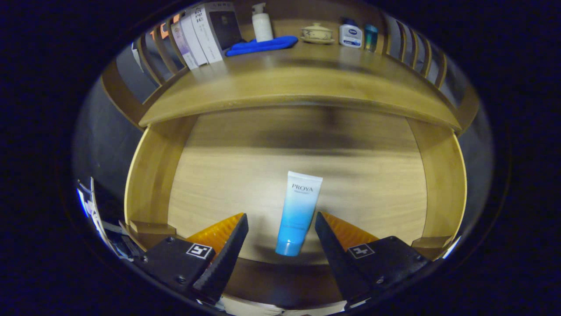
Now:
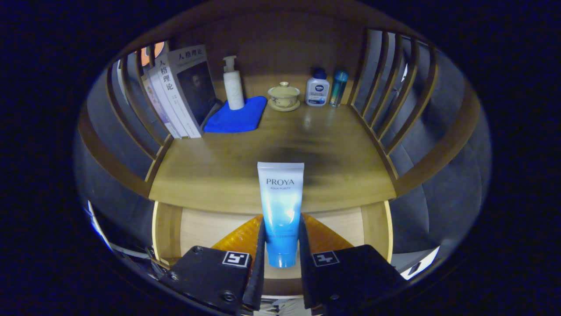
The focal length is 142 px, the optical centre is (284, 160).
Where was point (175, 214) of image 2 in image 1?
[170, 155]
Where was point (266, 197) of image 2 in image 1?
moved
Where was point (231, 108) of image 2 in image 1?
[259, 40]
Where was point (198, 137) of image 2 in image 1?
[218, 60]
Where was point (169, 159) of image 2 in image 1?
[178, 84]
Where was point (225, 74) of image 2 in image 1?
[254, 16]
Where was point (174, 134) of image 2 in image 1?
[191, 64]
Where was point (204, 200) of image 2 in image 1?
[204, 99]
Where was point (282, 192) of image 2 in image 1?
moved
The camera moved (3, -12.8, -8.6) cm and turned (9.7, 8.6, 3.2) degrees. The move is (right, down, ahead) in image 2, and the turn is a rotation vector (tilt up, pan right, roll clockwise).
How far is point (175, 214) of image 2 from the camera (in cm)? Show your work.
In image 1: (170, 155)
Lens distortion: too large to triangulate
Estimated depth ~ 25.7 cm
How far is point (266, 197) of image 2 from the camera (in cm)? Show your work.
In image 1: it moved, so can't triangulate
Estimated depth ~ 11.6 cm
